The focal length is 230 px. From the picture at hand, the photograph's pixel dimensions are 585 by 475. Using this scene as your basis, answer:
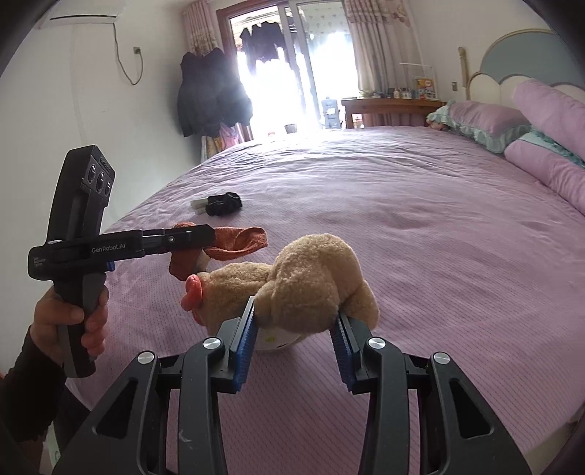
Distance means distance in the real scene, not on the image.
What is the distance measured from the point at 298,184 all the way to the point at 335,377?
41.9cm

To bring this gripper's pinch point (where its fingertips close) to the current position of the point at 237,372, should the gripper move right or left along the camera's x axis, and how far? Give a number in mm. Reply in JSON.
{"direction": "left", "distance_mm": 20}

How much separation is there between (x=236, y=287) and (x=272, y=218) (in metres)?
0.26

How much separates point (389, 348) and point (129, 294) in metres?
0.35

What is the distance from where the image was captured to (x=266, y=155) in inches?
34.39

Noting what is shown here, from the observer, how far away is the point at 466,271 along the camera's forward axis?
0.670 feet

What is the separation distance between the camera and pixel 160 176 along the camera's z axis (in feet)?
5.63

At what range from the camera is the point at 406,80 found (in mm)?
1694

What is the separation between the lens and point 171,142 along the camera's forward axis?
70.38 inches

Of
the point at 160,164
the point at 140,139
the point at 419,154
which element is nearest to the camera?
the point at 419,154

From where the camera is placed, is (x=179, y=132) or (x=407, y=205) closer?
(x=407, y=205)

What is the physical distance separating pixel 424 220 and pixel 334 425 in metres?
0.30

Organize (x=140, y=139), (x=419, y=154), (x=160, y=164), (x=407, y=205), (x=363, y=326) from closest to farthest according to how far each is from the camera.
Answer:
1. (x=363, y=326)
2. (x=407, y=205)
3. (x=419, y=154)
4. (x=140, y=139)
5. (x=160, y=164)

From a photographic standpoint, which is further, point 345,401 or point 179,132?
point 179,132

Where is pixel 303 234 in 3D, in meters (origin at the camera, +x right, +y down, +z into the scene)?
(0.017, -0.016, 0.322)

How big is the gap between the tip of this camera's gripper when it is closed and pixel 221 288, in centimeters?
4.5

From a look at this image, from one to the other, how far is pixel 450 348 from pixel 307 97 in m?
2.75

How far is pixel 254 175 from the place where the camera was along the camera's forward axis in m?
0.64

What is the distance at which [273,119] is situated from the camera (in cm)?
254.7

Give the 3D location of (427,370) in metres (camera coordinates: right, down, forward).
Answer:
(0.051, 0.047, 0.063)

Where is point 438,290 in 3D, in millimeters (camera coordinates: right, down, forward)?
(154, 47, 195)

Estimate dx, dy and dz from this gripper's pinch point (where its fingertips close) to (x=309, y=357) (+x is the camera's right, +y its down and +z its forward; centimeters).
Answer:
(1.3, 5.7, 4.1)

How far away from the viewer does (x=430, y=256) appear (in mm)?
238

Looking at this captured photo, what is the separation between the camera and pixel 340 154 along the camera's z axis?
2.280ft

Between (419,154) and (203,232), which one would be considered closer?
(203,232)

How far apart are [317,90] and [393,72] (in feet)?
2.96

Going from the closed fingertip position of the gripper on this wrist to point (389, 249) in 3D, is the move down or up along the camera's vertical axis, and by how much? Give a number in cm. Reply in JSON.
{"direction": "up", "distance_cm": 3.1}
